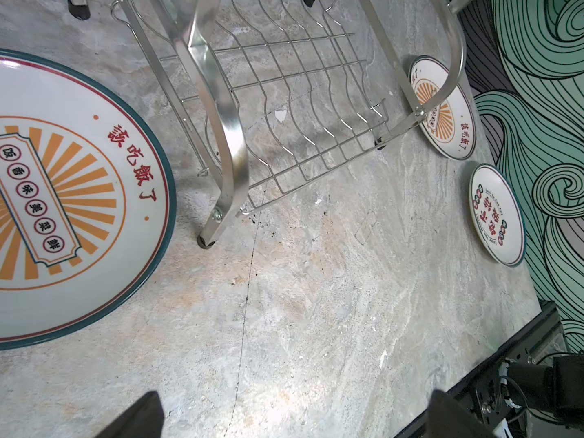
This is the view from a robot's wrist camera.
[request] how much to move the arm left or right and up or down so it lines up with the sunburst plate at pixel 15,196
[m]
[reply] 0.205 metres to the left / 0.026 metres up.
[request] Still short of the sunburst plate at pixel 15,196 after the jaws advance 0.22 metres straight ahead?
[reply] No.
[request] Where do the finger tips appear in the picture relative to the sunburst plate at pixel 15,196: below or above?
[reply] Below.
